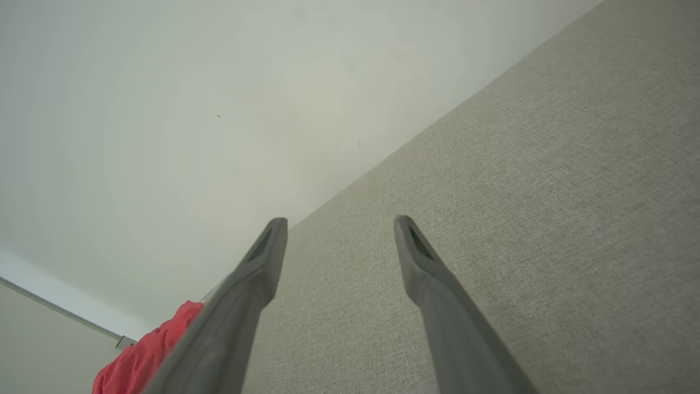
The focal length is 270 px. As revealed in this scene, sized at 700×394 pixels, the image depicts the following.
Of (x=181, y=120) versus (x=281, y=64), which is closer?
(x=281, y=64)

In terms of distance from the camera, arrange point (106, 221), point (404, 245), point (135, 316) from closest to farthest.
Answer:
point (404, 245) < point (106, 221) < point (135, 316)

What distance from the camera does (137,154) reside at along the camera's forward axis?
64.7 centimetres

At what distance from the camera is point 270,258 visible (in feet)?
0.295

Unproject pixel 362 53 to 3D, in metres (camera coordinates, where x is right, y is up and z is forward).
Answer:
(0.019, 0.316, 0.507)

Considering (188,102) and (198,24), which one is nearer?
(198,24)

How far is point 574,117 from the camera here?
0.221 meters

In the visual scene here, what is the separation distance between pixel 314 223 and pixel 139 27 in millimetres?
517

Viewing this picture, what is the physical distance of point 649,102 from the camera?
183 mm

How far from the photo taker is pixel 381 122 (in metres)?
0.579

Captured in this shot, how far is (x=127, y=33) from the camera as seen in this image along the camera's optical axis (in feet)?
1.632

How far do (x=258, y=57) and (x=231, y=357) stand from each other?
59.3 centimetres

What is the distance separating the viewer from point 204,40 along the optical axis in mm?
501

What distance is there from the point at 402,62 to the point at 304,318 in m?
0.489

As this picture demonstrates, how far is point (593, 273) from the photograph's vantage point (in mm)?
146

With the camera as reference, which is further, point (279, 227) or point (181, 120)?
point (181, 120)

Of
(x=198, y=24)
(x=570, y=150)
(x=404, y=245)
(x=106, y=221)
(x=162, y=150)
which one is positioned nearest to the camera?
(x=404, y=245)

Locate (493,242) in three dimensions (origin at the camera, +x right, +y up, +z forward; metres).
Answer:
(0.105, -0.017, 0.198)

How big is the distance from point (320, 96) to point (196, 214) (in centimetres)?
48.5

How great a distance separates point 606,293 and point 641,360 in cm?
3.4

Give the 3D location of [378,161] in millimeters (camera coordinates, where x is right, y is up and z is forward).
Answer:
(62, 136, 629)

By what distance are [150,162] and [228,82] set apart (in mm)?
311

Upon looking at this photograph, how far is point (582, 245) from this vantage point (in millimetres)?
158
